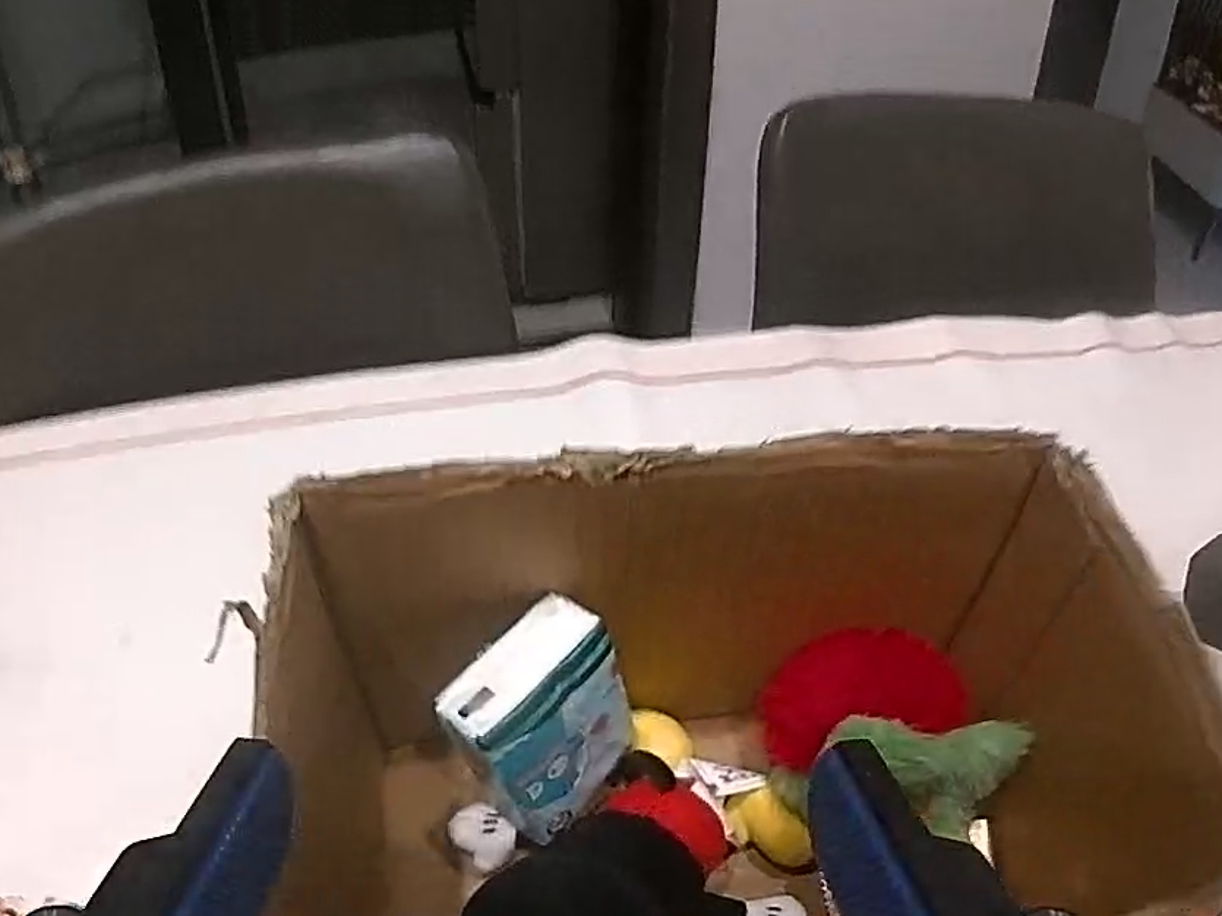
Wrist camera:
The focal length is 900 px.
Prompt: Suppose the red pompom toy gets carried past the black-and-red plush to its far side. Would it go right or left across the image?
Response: Left.

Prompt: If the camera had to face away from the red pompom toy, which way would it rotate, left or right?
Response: Left.

